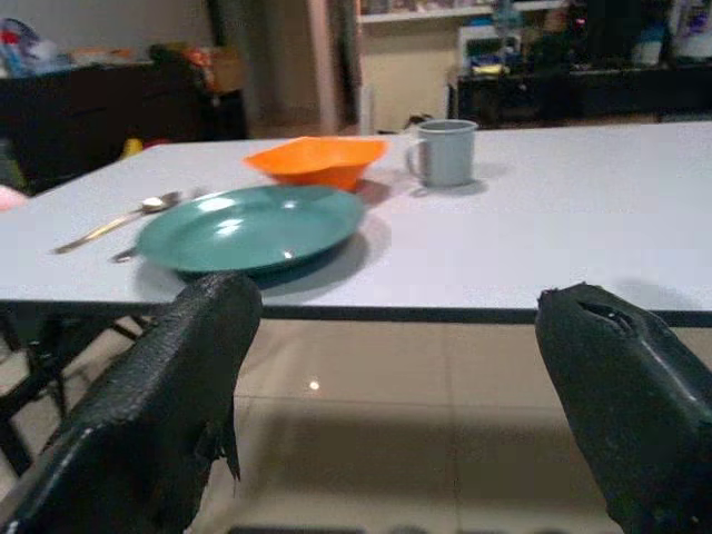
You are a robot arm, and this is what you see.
So how much further back is the point at 274,498 than the point at 442,168, then? Measure in centimetres. No need to be exact.
35
Which of the point at 263,230 and the point at 603,486 is at the front, depth-wise?
point at 603,486
Camera-to-point at 388,270 range? Measure in centimetres. No need to be exact.
41
What distance separates the point at 589,364 from the camera? Measure in centimetres. No need to be exact.
8
